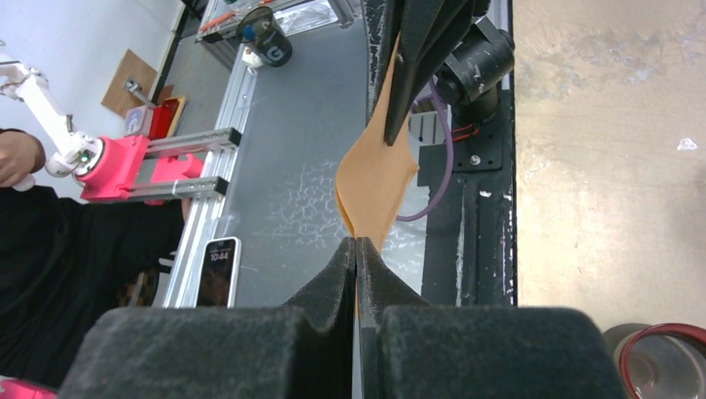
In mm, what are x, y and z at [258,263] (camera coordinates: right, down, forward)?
(-167, 95, 595)

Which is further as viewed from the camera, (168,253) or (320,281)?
(168,253)

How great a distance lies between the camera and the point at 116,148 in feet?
2.588

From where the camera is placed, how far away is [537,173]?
1.518 feet

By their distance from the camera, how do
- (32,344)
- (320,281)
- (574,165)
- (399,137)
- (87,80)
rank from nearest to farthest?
(320,281)
(399,137)
(574,165)
(32,344)
(87,80)

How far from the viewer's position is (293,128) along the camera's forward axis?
0.676m

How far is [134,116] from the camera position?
93.72 inches

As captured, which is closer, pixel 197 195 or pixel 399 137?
pixel 399 137

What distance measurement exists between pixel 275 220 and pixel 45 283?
1.918 feet

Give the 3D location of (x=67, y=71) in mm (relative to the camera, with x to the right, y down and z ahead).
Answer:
(-1712, -789, 2094)

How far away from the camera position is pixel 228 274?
0.598 m

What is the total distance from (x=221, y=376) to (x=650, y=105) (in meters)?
0.562

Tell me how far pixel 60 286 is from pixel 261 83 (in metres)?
0.642

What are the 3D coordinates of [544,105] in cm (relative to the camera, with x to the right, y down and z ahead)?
(25.3, -13.7, 49.2)

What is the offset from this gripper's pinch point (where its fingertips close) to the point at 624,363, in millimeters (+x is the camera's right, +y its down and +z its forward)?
(197, 102, 114)

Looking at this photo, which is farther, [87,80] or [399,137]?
[87,80]

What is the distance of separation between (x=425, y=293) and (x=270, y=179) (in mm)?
351

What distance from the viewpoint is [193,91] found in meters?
2.424

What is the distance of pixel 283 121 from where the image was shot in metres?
0.693

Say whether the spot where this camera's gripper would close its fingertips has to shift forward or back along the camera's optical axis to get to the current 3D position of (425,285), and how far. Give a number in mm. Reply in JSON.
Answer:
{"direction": "forward", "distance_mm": 314}

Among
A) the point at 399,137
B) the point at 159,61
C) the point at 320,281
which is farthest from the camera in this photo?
the point at 159,61

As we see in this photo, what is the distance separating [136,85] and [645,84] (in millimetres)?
2856

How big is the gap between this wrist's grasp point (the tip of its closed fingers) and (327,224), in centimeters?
41.7

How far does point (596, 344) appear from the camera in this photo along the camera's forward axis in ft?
0.104

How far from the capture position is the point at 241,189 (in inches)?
26.59

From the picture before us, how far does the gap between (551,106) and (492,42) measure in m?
0.150

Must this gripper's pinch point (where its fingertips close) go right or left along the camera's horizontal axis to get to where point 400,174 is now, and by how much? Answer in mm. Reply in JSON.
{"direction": "right", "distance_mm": 23}
